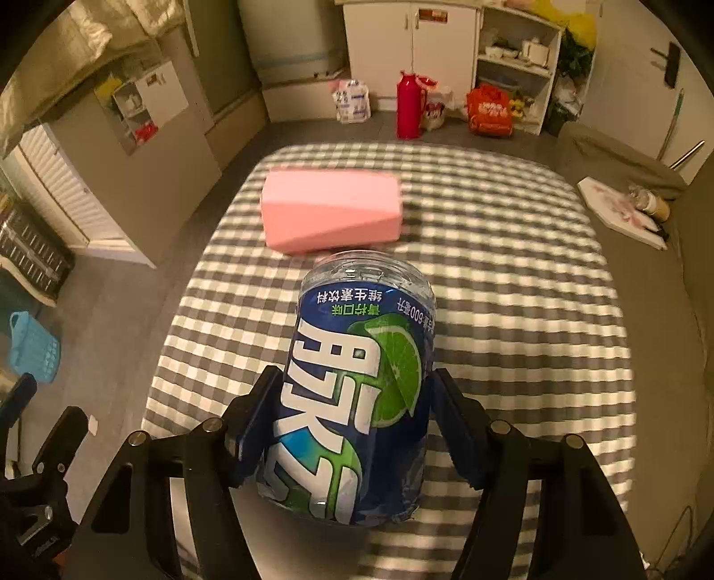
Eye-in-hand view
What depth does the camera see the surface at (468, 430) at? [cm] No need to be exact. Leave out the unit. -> 7
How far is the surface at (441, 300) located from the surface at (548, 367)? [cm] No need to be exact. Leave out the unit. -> 9
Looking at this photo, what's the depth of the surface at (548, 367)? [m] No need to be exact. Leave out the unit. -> 0.15
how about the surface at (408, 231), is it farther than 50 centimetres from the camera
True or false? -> false
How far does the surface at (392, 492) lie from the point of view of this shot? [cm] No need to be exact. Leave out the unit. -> 8
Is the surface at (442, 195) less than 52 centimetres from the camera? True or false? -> true
